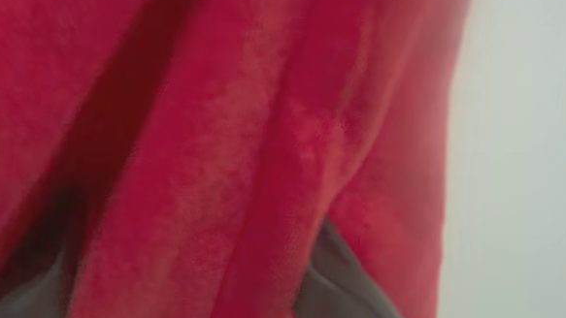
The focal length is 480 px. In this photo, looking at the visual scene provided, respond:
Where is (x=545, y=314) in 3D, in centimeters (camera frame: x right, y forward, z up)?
(26.5, 55.9, -16.2)

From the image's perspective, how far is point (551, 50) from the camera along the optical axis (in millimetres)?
509

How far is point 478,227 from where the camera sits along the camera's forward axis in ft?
1.917

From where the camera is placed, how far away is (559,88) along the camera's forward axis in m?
0.511

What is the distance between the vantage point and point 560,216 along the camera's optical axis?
533 millimetres

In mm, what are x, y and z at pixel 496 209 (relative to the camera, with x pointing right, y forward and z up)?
(221, 568, -54)

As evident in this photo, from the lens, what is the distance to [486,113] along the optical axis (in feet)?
1.823

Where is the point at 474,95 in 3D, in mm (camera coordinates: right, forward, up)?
(197, 561, 68)

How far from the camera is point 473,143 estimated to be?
570mm

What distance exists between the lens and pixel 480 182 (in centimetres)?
57.4

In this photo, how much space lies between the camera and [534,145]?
535mm

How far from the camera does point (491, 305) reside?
0.592 meters
